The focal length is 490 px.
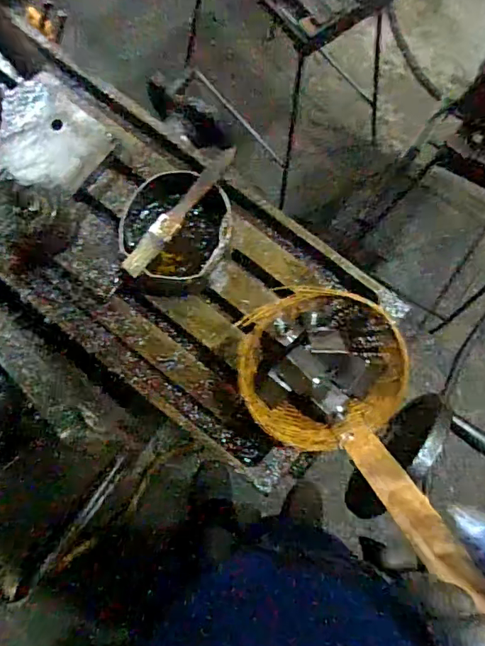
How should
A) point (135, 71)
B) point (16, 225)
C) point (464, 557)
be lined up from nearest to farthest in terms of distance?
1. point (464, 557)
2. point (16, 225)
3. point (135, 71)

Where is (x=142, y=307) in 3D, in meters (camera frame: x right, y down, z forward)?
(-0.103, -0.016, 0.497)

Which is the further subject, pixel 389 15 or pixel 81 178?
pixel 389 15

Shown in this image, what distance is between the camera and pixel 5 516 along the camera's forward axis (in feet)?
1.482

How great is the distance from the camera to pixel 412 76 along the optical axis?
1608mm

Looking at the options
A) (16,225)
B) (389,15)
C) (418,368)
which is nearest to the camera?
(16,225)

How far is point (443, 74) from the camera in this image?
1.634 metres

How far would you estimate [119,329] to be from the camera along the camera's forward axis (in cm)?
48.9

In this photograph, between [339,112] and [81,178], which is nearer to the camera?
[81,178]

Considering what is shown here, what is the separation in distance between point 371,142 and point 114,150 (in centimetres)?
117.0

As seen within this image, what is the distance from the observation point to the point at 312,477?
1.515ft

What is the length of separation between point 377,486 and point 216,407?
0.183 meters

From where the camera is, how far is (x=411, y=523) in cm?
34.7

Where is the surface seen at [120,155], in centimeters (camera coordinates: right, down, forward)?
(-13.2, -18.1, 52.3)

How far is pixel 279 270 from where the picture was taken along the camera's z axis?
20.11 inches

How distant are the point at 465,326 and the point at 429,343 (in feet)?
0.421

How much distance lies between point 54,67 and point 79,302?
28.8cm

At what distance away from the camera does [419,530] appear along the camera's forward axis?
1.124ft

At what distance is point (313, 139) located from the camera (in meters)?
1.602

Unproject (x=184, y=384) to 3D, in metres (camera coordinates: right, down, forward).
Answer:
(-0.061, 0.064, 0.498)

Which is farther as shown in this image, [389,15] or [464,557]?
[389,15]

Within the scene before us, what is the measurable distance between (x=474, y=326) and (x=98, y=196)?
122.3cm

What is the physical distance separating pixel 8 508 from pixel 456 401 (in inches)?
49.85
